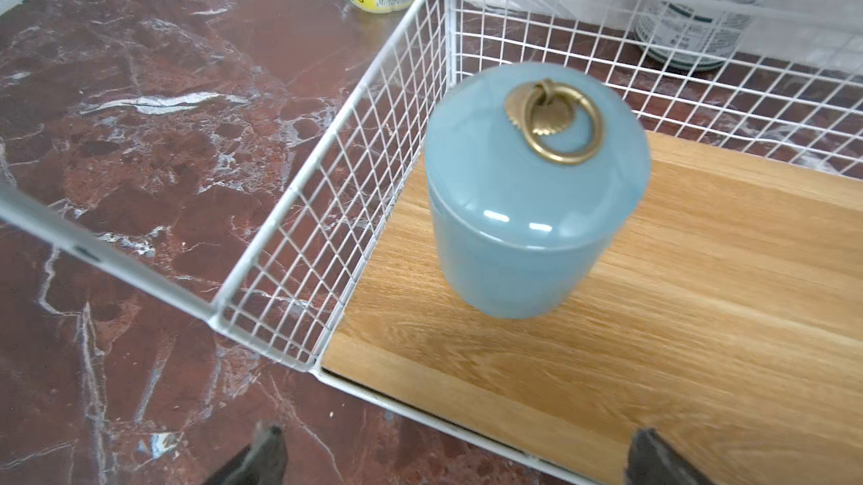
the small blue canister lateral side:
right
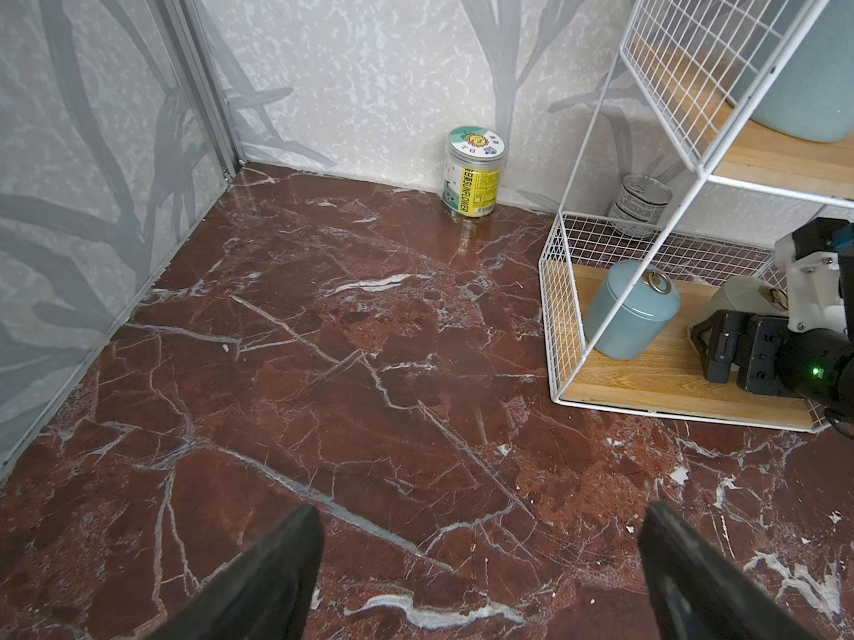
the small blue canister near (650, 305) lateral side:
right
